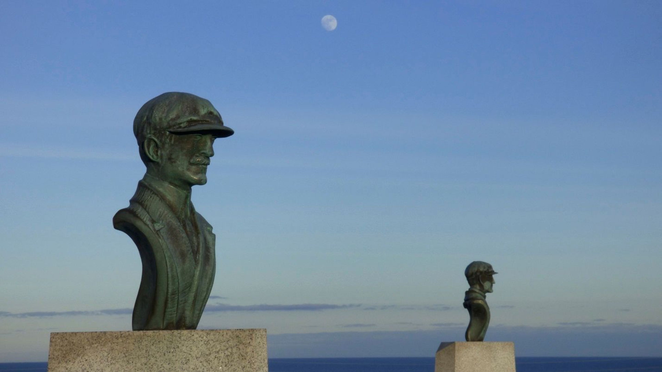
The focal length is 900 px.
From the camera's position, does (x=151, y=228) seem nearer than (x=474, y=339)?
Yes

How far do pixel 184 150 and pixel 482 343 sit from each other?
8.60 meters

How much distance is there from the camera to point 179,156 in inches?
280

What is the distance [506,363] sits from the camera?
14.4 m

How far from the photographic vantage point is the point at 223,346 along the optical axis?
679 cm

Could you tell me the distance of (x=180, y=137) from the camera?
7.14 meters

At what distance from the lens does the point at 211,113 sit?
287 inches

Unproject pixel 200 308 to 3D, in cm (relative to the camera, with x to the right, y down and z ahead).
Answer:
(-104, 98, 716)

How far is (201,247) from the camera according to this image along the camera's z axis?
285 inches

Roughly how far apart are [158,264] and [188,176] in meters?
0.75

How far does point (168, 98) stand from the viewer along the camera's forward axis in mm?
7156

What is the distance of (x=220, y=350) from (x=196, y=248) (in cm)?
89

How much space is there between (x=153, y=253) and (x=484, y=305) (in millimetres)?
8739

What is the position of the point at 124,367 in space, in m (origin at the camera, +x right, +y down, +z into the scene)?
(-1.51, 1.33, 6.57)

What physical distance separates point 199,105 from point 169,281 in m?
1.43

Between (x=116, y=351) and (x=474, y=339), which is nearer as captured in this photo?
(x=116, y=351)

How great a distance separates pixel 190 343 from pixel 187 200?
121cm

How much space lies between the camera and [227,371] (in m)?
6.77

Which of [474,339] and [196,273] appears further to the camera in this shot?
[474,339]

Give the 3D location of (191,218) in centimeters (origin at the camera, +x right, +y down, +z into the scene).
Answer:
(-114, 27, 735)

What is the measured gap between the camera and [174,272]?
695 centimetres
